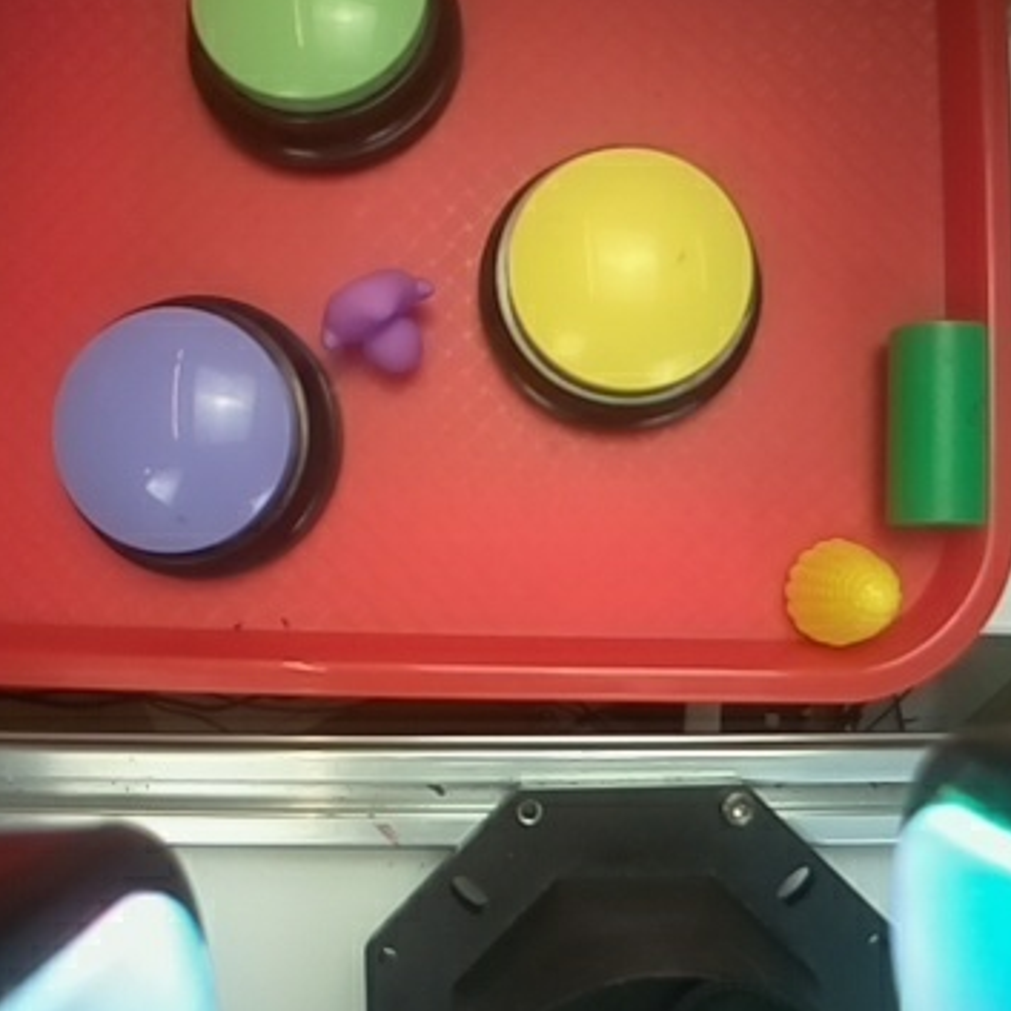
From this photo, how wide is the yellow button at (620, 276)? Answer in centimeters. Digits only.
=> 7.3
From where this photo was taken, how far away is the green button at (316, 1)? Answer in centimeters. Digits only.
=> 26.9
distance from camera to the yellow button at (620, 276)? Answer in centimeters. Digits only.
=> 26.6
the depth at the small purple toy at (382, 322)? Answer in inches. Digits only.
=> 10.7
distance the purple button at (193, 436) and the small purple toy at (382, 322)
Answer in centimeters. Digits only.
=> 6.3
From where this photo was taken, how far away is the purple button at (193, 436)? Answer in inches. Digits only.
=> 10.4
